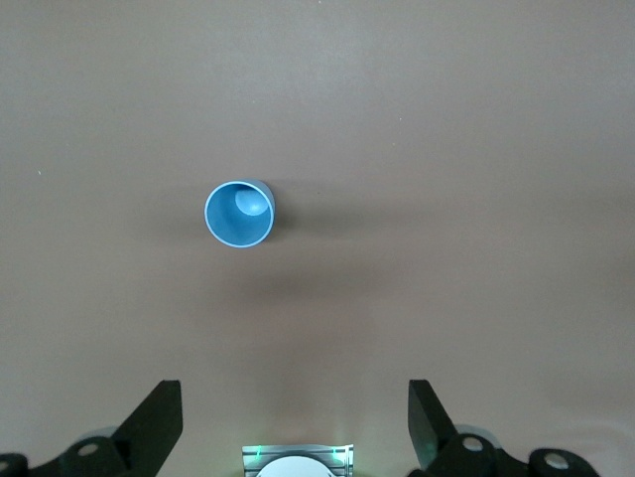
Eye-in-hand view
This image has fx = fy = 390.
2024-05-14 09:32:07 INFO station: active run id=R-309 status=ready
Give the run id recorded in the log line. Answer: R-309
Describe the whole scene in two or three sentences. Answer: A single blue cup sits on a plain, smooth grey-beige surface, seen from above with its open top visible. Soft shadows spread around it. Two black gripper fingers reach in from the bottom corners, with a pale rounded part in a shiny housing between them at the bottom edge.
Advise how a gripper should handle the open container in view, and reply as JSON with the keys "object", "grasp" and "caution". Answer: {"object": "blue cup", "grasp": "open the fingers wider than the cup, lower them on either side, and close gently on its outer walls", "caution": "use light force to avoid squeezing or tipping it, and keep it upright while lifting"}
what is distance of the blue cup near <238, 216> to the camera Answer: Roughly 53.1 cm.
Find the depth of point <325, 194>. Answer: Roughly 54.3 cm.
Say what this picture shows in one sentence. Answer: The picture shows a blue cup on a bare grey-beige surface, viewed from above, with the black fingers of a gripper at the bottom edge.
